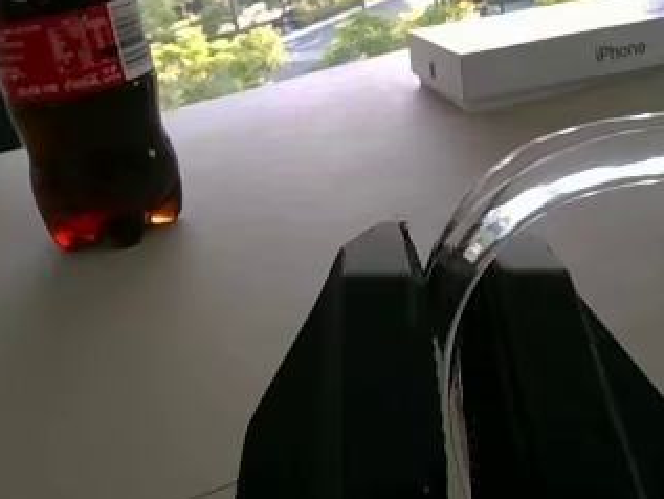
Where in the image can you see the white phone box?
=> 587,45
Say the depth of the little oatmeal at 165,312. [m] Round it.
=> Not in the image
